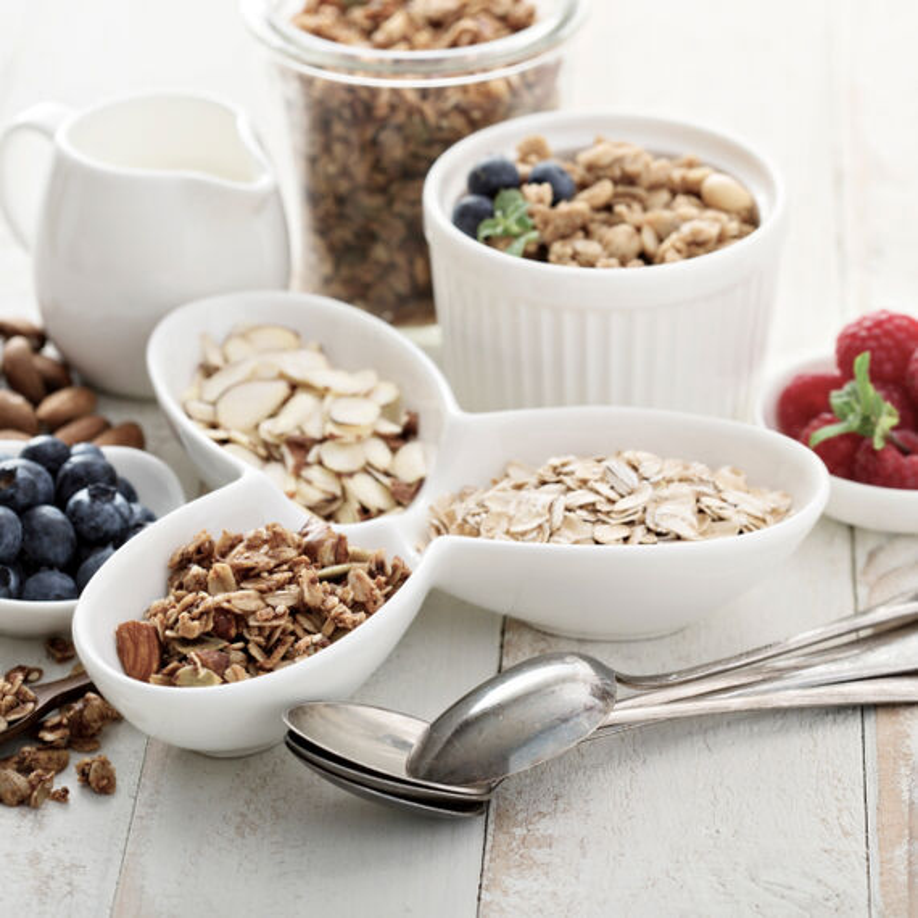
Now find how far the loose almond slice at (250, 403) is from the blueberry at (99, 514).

Around 0.055 meters.

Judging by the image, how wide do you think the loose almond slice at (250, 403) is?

Around 0.010 meters.

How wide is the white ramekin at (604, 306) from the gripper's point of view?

Around 0.085 meters.

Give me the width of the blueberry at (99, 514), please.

Around 0.015 meters.

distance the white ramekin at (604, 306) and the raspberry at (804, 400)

Around 0.060 meters.

